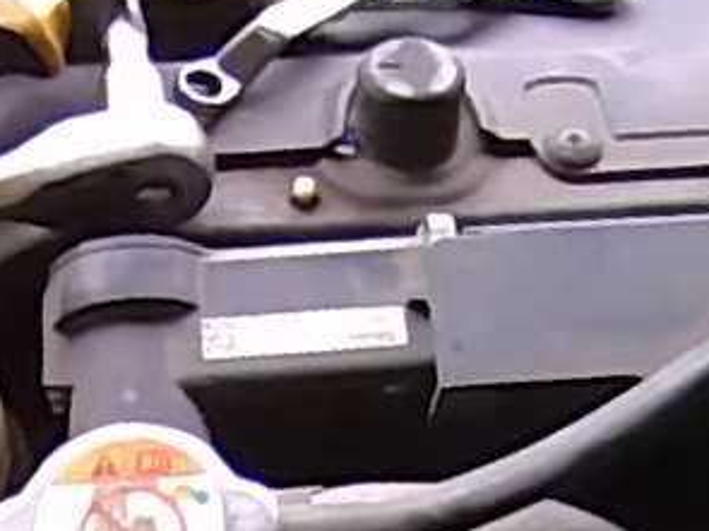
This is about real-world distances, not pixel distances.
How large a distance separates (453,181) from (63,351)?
0.377ft

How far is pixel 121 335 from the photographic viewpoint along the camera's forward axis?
365 mm

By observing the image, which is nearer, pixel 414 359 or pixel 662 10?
pixel 414 359

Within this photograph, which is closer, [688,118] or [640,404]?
[640,404]

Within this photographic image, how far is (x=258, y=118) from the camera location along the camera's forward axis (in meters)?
0.42

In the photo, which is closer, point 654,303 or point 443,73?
point 654,303

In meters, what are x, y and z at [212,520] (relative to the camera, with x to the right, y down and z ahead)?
(-0.028, 0.051, 0.304)

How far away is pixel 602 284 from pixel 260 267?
84mm

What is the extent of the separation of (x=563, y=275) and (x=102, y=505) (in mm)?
129

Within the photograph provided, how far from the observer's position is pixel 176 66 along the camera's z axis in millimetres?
421

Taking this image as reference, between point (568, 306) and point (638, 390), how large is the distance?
0.03 meters

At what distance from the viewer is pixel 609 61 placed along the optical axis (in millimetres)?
443

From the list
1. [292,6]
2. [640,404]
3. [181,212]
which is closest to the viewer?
[640,404]

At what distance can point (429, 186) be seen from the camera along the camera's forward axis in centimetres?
41.0

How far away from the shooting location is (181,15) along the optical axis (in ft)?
1.41

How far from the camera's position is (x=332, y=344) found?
36.8 centimetres

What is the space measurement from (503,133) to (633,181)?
1.52 inches

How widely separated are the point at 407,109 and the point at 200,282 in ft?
0.25

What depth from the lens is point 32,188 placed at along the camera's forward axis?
37.4 centimetres

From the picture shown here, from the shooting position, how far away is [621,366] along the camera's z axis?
0.35 meters

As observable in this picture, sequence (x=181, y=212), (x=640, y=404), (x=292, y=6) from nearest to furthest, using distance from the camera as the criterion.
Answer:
(x=640, y=404) < (x=181, y=212) < (x=292, y=6)

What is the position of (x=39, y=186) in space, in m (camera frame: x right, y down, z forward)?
(-0.077, -0.020, 0.374)

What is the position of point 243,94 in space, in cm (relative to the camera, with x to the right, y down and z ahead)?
(-3.1, -4.8, 42.3)
